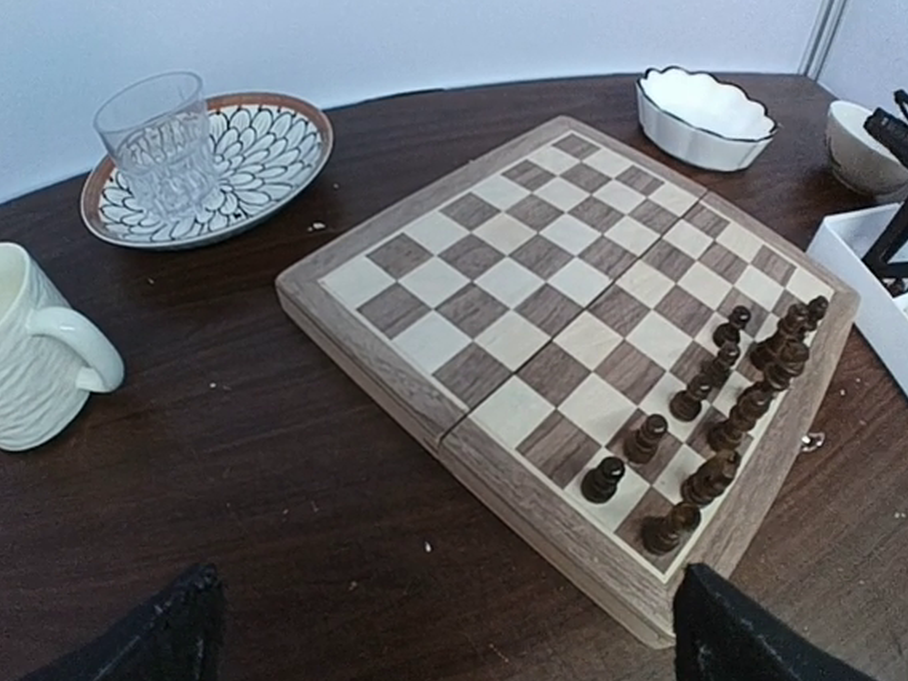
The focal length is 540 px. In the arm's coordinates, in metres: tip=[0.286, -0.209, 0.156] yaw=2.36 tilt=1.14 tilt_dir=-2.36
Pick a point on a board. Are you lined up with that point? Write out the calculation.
Board: pixel (529, 307)
Going straight down, the gripper lands at: (442, 665)
Offset right in the picture ≈ 0.045 m
Offset up in the picture ≈ 0.181 m
Picture right, in the arm's axes = (cos(yaw), sin(yaw)) = (cos(2.36), sin(2.36)) = (-0.710, 0.704)
Picture up, in the arm's axes = (-sin(yaw), cos(yaw)) = (-0.704, -0.710)
Move = offset right · picture right + offset up · picture up = 0.045 · (-0.710, 0.704) + 0.181 · (-0.704, -0.710) = (-0.159, -0.097) m
New position = tip + move = (0.286, -0.209) + (-0.159, -0.097) = (0.127, -0.306) m
Length of the move = √((-0.159)² + (-0.097)²) = 0.186 m
Lined up (within 0.02 m)? 0.186 ≥ 0.02, so no
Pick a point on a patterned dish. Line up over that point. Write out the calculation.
Patterned dish: pixel (269, 138)
Going straight down, the gripper lands at: (442, 665)
Offset right in the picture ≈ -0.156 m
Offset up in the picture ≈ 0.379 m
Picture right, in the arm's axes = (cos(yaw), sin(yaw)) = (cos(2.36), sin(2.36)) = (-0.710, 0.704)
Picture up, in the arm's axes = (-sin(yaw), cos(yaw)) = (-0.704, -0.710)
Move = offset right · picture right + offset up · picture up = -0.156 · (-0.710, 0.704) + 0.379 · (-0.704, -0.710) = (-0.156, -0.379) m
New position = tip + move = (0.286, -0.209) + (-0.156, -0.379) = (0.130, -0.588) m
Length of the move = √((-0.156)² + (-0.379)²) = 0.410 m
Lined up already (within 0.02 m)? 0.410 ≥ 0.02, so no
